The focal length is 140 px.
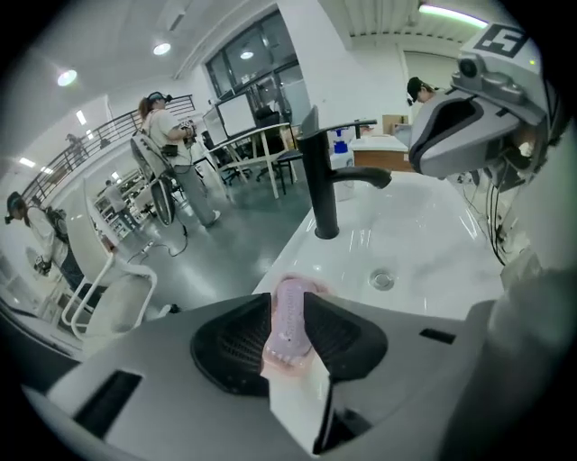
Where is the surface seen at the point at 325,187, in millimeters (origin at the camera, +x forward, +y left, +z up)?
(189, -57, 60)

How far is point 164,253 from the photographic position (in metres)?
1.29

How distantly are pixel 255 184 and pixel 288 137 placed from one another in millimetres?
1967

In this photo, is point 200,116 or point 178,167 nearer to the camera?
point 178,167

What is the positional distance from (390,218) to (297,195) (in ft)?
4.00

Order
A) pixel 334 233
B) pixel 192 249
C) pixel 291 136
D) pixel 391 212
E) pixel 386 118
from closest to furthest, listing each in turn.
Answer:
pixel 334 233
pixel 391 212
pixel 192 249
pixel 386 118
pixel 291 136

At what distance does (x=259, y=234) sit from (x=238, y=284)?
460 mm

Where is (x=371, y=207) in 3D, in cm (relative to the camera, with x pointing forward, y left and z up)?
(32.7, -22.7, 5.7)

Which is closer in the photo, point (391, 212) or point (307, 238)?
point (307, 238)

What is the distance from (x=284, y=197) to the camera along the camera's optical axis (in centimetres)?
151.6

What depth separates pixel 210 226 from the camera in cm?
146.2

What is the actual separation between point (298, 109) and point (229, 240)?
414.9 centimetres

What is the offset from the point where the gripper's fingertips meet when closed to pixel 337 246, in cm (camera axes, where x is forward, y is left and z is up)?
(12.5, -8.4, 2.1)

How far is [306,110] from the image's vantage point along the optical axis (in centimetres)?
307.6

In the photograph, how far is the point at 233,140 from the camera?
1.28 m

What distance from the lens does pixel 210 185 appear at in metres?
3.00

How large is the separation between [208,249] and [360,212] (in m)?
1.25

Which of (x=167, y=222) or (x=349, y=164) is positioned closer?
(x=349, y=164)

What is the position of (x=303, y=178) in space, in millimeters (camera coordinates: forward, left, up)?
(1789, -225, 686)

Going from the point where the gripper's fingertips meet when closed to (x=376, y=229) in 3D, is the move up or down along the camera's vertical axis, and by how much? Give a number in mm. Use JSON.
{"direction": "up", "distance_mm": 52}

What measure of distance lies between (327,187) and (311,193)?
2.7cm

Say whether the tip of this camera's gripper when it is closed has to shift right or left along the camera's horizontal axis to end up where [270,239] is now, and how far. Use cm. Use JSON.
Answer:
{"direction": "left", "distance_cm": 13.3}

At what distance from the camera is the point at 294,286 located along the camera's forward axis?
15.7 cm

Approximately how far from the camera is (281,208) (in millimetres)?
1362

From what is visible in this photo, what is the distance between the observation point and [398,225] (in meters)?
0.30

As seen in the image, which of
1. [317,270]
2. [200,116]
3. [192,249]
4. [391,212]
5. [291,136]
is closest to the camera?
[317,270]

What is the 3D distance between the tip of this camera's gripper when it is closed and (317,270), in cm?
10.8
